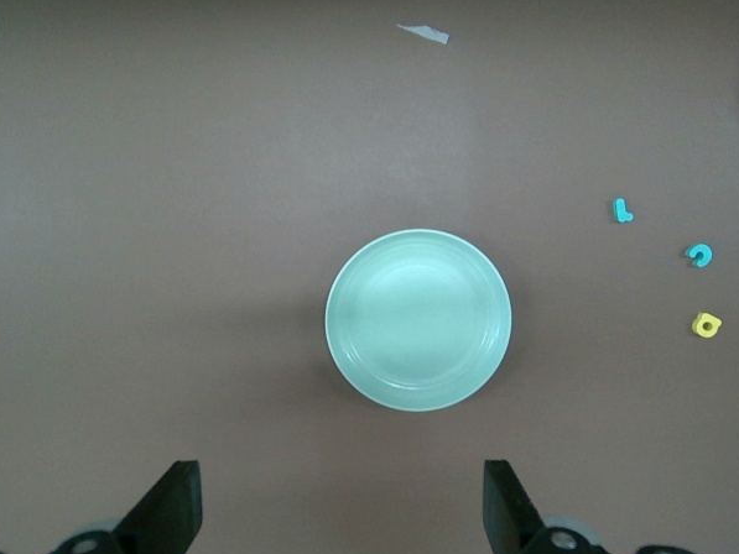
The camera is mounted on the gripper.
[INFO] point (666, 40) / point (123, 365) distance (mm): 688
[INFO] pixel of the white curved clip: Not in view.
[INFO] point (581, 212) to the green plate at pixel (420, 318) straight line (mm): 210
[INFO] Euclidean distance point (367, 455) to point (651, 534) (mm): 359
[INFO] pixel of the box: Not in this picture.
